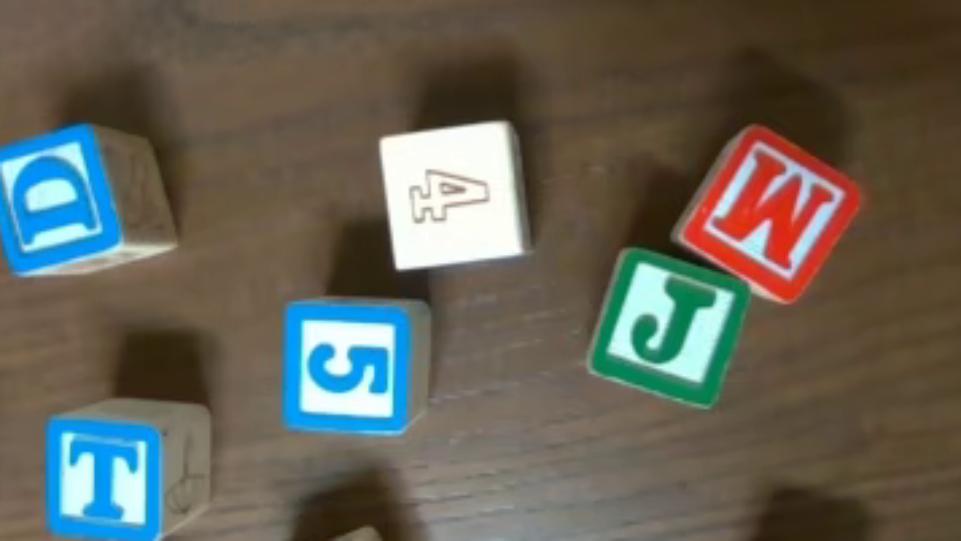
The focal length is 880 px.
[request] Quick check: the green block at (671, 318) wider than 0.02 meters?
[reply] yes
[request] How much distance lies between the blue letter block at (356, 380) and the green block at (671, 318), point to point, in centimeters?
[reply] 7.4 centimeters
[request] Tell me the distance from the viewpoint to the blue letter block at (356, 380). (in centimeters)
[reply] 20.5 centimeters
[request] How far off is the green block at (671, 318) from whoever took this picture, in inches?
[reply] 7.7 inches
